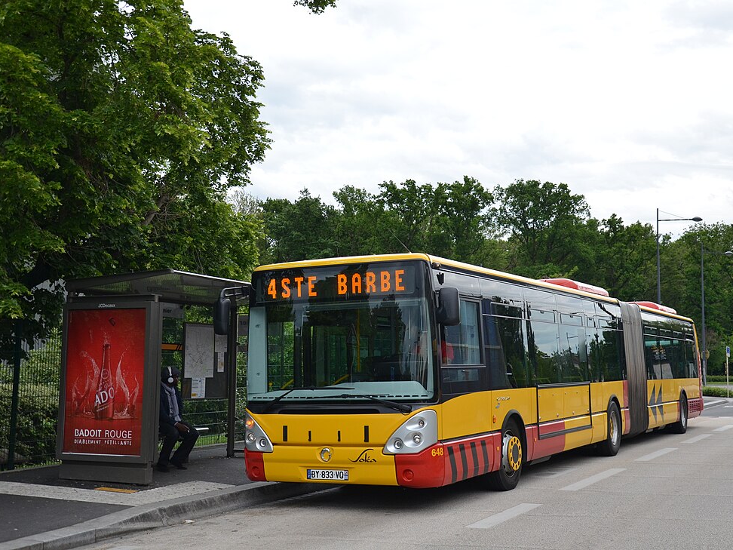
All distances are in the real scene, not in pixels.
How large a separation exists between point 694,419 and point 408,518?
22066 mm

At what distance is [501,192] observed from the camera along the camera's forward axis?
68.9m

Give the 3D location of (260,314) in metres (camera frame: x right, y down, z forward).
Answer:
(-1.32, 0.50, 10.95)

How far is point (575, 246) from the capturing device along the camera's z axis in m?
64.8

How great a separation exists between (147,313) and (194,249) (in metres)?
4.49

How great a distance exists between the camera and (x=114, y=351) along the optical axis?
1179 centimetres

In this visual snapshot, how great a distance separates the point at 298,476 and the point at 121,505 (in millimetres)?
2009

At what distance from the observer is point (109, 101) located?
40.2 ft

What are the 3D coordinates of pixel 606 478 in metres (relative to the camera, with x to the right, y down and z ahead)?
(3.56, 3.02, 12.94)

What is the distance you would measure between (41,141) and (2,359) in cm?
381

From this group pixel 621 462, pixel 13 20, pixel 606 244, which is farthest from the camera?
pixel 606 244

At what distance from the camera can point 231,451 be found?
14542mm

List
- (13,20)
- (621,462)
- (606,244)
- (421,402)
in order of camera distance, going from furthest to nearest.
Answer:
(606,244)
(621,462)
(13,20)
(421,402)

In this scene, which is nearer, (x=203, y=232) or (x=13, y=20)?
(x=13, y=20)

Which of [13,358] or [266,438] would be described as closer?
[266,438]

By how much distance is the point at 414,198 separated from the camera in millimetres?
61341

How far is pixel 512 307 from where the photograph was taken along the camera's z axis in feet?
41.4

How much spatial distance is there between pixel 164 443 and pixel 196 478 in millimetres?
974

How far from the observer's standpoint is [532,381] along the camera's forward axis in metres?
12.9

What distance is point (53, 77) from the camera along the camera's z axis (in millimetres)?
12755

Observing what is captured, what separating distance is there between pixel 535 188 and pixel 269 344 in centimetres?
5880

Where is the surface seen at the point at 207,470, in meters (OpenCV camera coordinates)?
(-2.33, 2.86, 12.83)

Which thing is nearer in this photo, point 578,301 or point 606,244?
point 578,301
